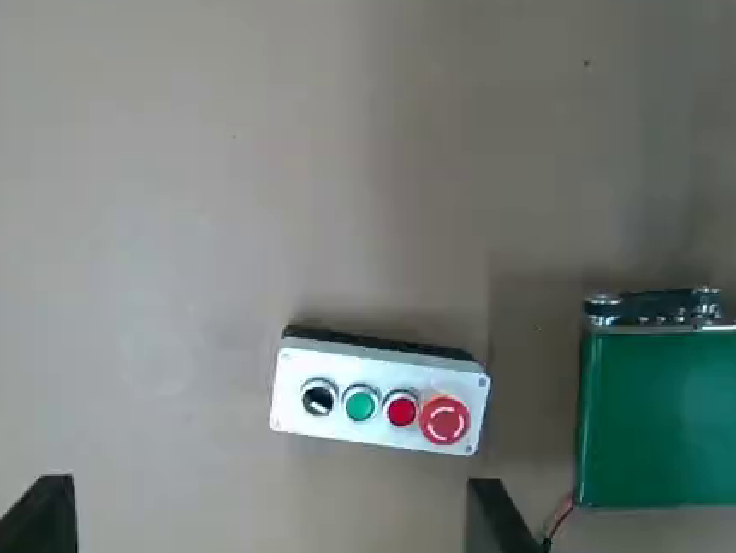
Operator: What's the camera depth reading for the control box at pixel (379, 398) (centimetres)?
Robot: Estimated at 53.0cm.
Operator: Tell me how far into the scene pixel (385, 374) sits, measured from the camera. I need it in centimetres.
Robot: Maybe 53.1cm.
Operator: Distance of pixel (74, 411) from the lens (centimetres)?
Robot: Maybe 58.2cm.
